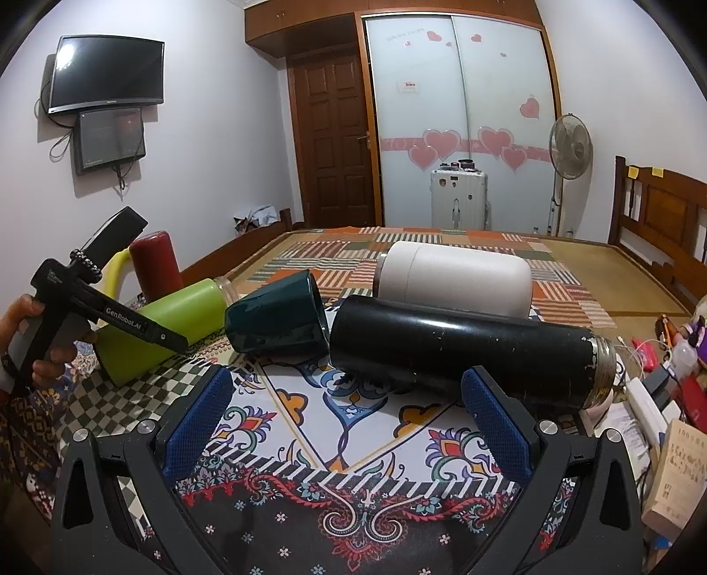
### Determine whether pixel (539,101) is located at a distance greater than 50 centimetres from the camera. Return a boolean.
true

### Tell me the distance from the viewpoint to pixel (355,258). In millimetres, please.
990 millimetres

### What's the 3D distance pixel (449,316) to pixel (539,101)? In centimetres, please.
231.9 centimetres

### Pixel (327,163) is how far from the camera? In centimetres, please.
256.8 centimetres

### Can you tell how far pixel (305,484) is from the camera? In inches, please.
5.1 inches

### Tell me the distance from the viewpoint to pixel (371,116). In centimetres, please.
172.9 centimetres

